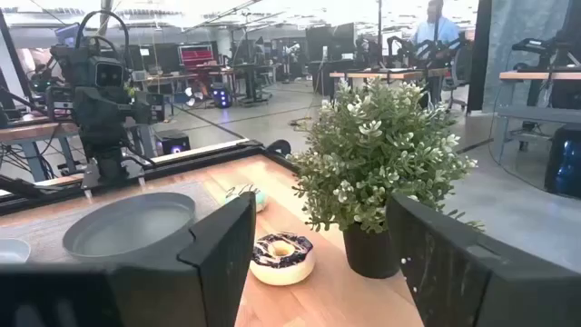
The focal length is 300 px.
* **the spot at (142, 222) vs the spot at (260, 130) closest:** the spot at (142, 222)
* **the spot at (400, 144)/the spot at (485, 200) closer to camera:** the spot at (400, 144)
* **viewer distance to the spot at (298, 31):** 4.10m
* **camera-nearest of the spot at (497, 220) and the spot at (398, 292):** the spot at (398, 292)
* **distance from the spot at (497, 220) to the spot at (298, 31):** 3.45m
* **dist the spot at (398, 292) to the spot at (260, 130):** 3.01m
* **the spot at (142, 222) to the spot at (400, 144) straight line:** 0.44m
